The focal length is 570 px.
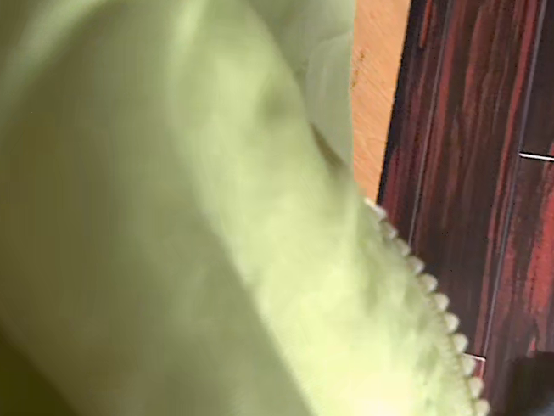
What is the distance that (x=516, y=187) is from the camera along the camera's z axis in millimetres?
615

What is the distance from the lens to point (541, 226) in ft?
1.959

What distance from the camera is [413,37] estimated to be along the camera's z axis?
69.1 centimetres

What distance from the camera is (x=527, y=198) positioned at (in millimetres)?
608

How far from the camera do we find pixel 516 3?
641 mm

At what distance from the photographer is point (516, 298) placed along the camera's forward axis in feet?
1.971

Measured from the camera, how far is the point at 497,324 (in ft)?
1.990

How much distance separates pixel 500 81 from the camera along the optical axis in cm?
63.8
